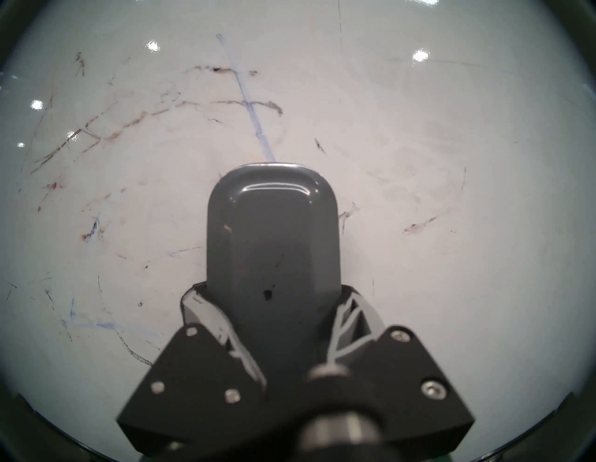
[request] Planning a pinch grasp on the eraser: how wide is it?
[A] 0.058 m [B] 0.182 m [C] 0.321 m [D] 0.103 m
[reply] A
[request] What's the physical length of the eraser?
[A] 0.136 m [B] 0.297 m [C] 0.092 m [D] 0.201 m
[reply] C
[request] Estimate the camera's range to the eraser.
[A] 0.094 m [B] 0.170 m
[reply] A
